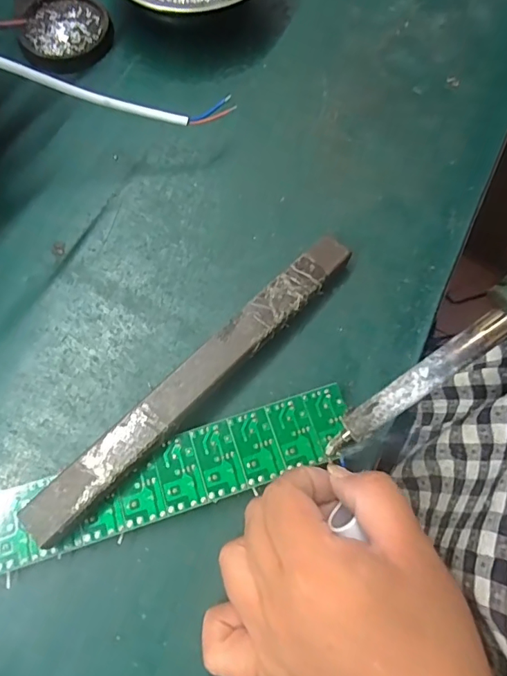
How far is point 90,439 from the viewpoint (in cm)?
25.0

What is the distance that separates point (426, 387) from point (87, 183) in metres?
0.237

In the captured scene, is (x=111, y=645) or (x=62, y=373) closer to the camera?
(x=111, y=645)

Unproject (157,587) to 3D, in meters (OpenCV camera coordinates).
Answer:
(-0.048, 0.122, 0.236)

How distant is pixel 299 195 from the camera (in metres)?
0.304

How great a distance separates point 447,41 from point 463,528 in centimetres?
33.1

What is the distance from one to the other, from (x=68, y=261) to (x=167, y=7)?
7.04 inches

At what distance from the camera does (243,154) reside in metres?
0.308

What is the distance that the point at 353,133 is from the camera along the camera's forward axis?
320 mm

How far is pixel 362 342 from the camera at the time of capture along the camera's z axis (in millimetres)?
278

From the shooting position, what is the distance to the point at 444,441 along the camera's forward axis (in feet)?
0.868

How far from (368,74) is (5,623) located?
1.305 feet

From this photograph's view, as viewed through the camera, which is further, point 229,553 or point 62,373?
point 62,373

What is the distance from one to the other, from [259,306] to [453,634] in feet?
0.528

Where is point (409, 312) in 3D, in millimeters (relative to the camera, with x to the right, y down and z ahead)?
(92, -16, 285)

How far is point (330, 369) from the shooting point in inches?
10.72

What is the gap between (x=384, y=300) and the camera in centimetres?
28.7

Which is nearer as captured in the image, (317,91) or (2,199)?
(2,199)

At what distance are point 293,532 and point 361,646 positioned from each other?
0.043 meters

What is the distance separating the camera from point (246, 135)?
0.312 metres

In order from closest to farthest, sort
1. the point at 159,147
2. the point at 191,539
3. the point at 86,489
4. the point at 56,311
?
the point at 86,489
the point at 191,539
the point at 56,311
the point at 159,147

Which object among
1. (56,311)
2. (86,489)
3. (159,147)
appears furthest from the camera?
(159,147)

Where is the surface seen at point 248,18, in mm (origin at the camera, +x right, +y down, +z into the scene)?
(-4, -239, 332)
